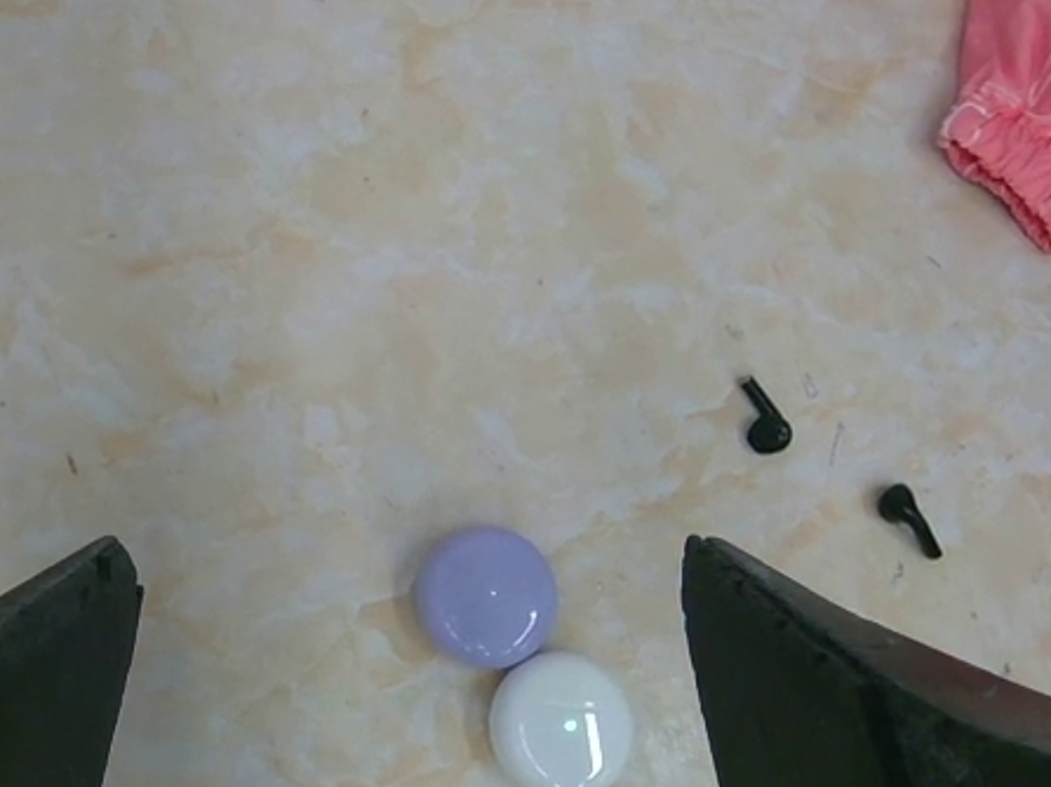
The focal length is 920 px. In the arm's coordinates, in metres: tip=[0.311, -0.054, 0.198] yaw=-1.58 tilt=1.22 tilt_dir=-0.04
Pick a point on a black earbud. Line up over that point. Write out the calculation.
Black earbud: at (899, 503)
Going straight down, the gripper lands at: (364, 678)
Gap right in the picture ~ 0.205 m
Gap up in the picture ~ 0.069 m
Picture right, in the arm's axes = (cos(yaw), sin(yaw)) = (cos(-1.58), sin(-1.58)) = (-0.009, -1.000)
Picture up, in the arm's axes = (-sin(yaw), cos(yaw)) = (1.000, -0.009)
Move = gap right * picture right + gap up * picture up = 0.205 * (-0.009, -1.000) + 0.069 * (1.000, -0.009) = (0.067, -0.206) m
Goal = tip + move = (0.311, -0.054) + (0.067, -0.206) = (0.378, -0.260) m
Length of the move = sqrt(0.067**2 + (-0.206)**2) = 0.217 m
Lined up before the move (within 0.02 m)? 0.217 >= 0.02, so no
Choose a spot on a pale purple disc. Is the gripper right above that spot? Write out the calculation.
Pale purple disc: at (485, 586)
Going straight down, the gripper lands at: (364, 678)
Gap right in the picture ~ 0.040 m
Gap up in the picture ~ 0.029 m
Picture right, in the arm's axes = (cos(yaw), sin(yaw)) = (cos(-1.58), sin(-1.58)) = (-0.009, -1.000)
Picture up, in the arm's axes = (-sin(yaw), cos(yaw)) = (1.000, -0.009)
Move = gap right * picture right + gap up * picture up = 0.040 * (-0.009, -1.000) + 0.029 * (1.000, -0.009) = (0.029, -0.040) m
Goal = tip + move = (0.311, -0.054) + (0.029, -0.040) = (0.340, -0.094) m
Length of the move = sqrt(0.029**2 + (-0.040)**2) = 0.049 m
Lined up (within 0.02 m)? 0.049 >= 0.02, so no
